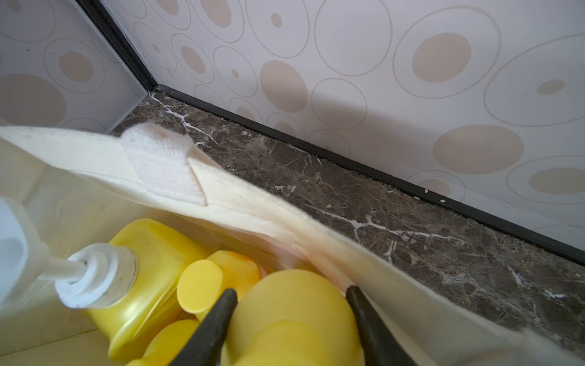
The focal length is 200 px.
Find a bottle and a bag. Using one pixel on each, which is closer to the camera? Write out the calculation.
Bottle: at (289, 322), depth ~ 6.9 cm
Bag: at (80, 212), depth ~ 14.7 cm
Depths: 6.9 < 14.7
Answer: bottle
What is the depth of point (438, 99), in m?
0.28
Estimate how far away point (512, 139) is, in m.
0.28
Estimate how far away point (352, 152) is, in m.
0.45
